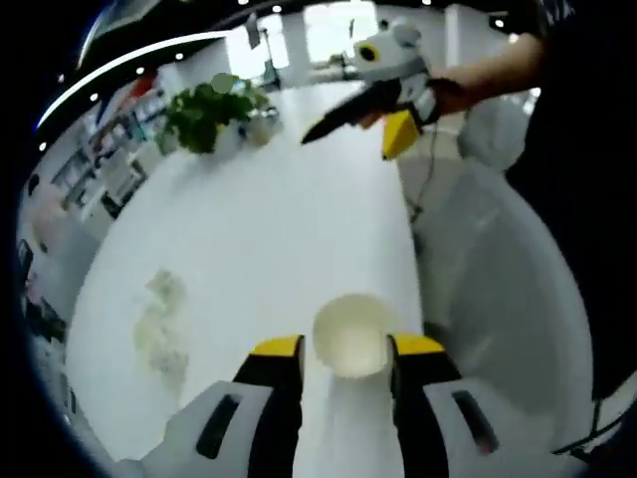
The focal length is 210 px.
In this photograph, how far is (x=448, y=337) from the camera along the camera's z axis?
231mm

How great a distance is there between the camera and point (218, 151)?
0.591m

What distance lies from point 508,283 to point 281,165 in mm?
552

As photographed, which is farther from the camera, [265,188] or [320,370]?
[265,188]

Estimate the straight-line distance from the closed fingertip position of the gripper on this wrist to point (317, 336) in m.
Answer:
0.048

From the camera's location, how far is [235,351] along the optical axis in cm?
24.3

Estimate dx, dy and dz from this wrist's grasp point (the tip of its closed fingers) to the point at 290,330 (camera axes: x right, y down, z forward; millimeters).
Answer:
(-65, 62, 137)

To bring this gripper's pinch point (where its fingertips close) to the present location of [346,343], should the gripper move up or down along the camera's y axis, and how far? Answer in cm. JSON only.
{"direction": "down", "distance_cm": 2.9}

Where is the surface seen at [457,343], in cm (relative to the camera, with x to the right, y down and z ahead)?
(14.5, 12.2, 21.5)

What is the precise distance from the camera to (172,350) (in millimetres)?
206

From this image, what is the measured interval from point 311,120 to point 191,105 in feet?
1.548

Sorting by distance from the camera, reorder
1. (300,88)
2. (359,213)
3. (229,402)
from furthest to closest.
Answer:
(300,88)
(359,213)
(229,402)

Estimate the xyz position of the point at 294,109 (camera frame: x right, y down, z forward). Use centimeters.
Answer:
(-24.2, -70.4, 91.7)

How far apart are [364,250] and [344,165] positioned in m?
0.257

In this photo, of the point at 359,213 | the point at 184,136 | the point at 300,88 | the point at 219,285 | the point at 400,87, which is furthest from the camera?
the point at 300,88

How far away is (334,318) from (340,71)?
3189 millimetres

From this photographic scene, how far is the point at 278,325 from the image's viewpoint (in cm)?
26.7

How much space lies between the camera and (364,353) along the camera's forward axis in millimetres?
153

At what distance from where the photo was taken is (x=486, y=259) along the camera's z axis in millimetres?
213

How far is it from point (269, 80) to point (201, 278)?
6.940ft

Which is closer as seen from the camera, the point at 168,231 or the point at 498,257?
the point at 498,257

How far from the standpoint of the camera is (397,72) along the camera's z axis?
0.557 feet

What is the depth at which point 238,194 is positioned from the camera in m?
0.467

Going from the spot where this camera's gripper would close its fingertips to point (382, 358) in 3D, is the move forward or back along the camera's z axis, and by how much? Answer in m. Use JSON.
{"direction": "forward", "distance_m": 0.025}

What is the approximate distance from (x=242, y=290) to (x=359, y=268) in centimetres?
18.7

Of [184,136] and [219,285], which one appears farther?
[184,136]

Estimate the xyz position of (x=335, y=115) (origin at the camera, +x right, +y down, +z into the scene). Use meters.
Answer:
(-0.006, -0.170, 0.240)
